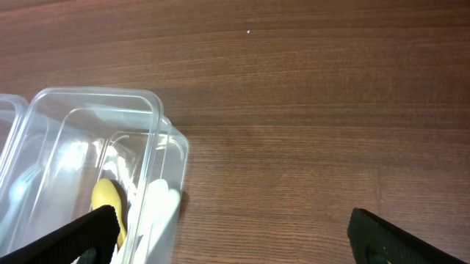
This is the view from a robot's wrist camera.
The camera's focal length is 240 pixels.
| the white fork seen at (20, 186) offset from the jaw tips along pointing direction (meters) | 0.095 |
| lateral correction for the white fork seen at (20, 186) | left |
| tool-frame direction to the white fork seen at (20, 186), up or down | down |
